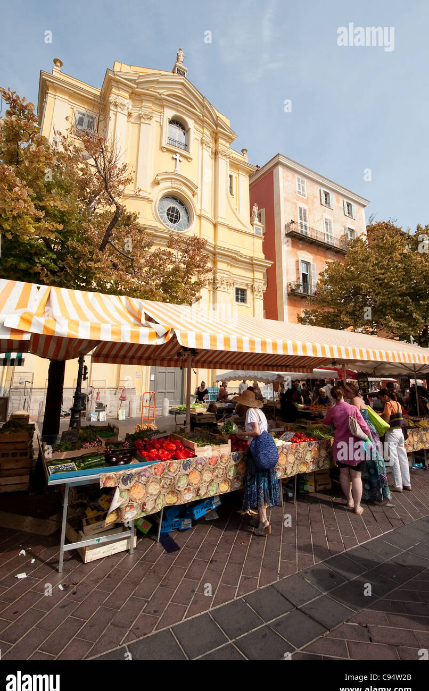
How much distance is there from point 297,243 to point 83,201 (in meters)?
20.9

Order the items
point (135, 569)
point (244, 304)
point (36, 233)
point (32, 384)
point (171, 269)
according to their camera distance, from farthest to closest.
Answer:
point (244, 304) → point (32, 384) → point (171, 269) → point (36, 233) → point (135, 569)

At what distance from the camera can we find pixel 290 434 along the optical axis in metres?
5.89

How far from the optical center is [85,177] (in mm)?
9184

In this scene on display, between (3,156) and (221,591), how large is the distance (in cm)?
816

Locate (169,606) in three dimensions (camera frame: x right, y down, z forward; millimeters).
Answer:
(-429, 2479, 2968)

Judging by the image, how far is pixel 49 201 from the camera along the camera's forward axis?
20.7 ft

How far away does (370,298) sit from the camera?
17.4 meters

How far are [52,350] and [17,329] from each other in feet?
10.4

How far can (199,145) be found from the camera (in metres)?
22.0

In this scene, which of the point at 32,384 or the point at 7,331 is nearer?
the point at 7,331

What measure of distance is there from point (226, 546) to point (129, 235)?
842cm

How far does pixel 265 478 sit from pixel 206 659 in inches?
88.0

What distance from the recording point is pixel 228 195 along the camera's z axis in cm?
2324

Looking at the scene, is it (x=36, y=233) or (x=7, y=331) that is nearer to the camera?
(x=7, y=331)

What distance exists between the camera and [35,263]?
698 centimetres

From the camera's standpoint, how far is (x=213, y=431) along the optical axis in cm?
600

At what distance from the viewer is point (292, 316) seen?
25.0 m

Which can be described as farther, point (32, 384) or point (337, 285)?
point (337, 285)

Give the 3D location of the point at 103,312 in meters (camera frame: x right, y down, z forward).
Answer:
(-1.64, -0.48, 4.48)

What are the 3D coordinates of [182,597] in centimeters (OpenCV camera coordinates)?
(-32, 250, 310)

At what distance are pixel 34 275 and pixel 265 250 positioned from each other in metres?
22.7

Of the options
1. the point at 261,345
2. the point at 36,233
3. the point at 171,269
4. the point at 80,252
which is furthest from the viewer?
the point at 171,269
